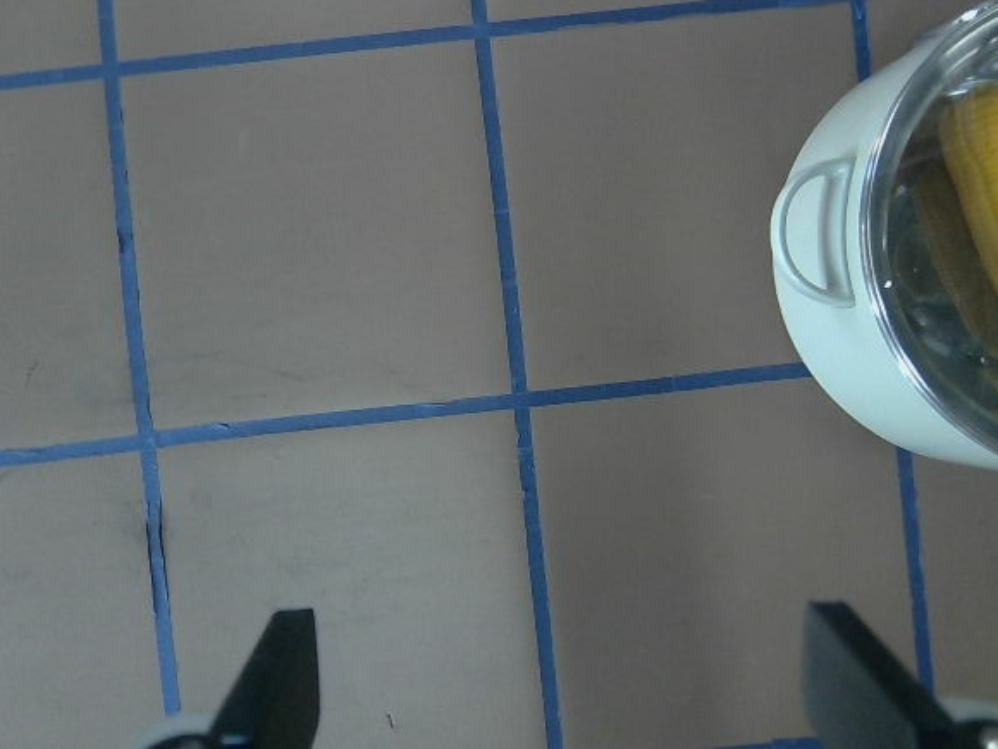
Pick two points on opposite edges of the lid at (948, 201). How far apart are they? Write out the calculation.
True size: about 18.5 cm
Endpoints: (948, 28), (948, 419)
Apparent size = 419 - 28 = 391 px
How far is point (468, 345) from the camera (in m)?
0.506
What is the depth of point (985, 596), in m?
0.503
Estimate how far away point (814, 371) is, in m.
0.451
